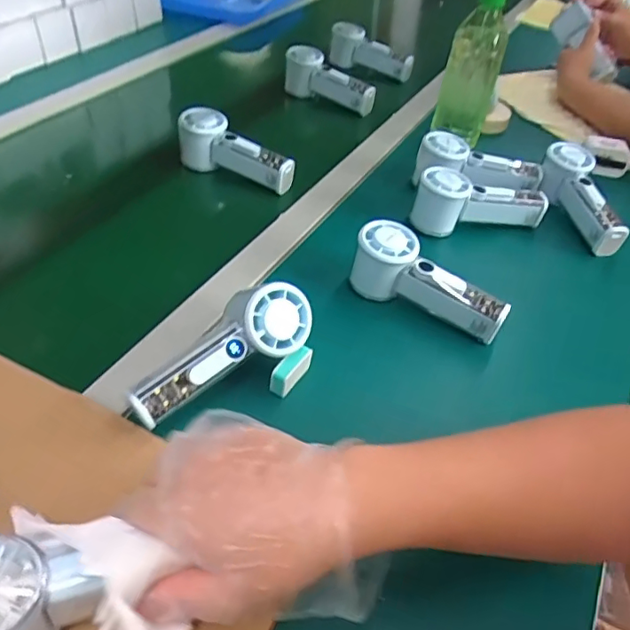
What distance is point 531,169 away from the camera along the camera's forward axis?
2.282 feet

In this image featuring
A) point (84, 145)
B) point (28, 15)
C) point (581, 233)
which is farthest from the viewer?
point (84, 145)

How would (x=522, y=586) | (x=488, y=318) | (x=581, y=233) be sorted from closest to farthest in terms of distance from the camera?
(x=522, y=586) < (x=488, y=318) < (x=581, y=233)

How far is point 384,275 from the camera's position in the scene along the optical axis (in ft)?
1.705

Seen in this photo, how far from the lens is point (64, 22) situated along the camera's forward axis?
35.54 inches

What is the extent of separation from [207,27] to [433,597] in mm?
1174

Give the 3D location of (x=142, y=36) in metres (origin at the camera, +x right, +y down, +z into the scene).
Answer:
(-0.331, -0.533, 1.076)

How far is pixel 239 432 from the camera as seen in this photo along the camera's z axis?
32.4 cm

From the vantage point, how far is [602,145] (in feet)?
2.489

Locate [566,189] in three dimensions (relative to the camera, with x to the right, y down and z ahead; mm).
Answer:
(305, -152, 681)

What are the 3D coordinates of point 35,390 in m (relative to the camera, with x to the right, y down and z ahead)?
(-0.213, 0.058, 0.429)

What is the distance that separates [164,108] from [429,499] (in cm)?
110.7

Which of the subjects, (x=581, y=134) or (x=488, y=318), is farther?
(x=581, y=134)

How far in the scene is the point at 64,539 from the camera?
30.7 cm

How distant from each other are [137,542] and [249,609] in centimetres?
6.8

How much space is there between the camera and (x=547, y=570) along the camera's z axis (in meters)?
0.350

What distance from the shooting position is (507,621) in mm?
352

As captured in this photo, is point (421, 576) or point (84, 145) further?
point (84, 145)

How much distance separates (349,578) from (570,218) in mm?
560

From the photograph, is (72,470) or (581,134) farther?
(581,134)

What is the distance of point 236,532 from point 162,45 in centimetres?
108.9

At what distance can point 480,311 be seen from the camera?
510 mm

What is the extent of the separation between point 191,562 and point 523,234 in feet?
1.722
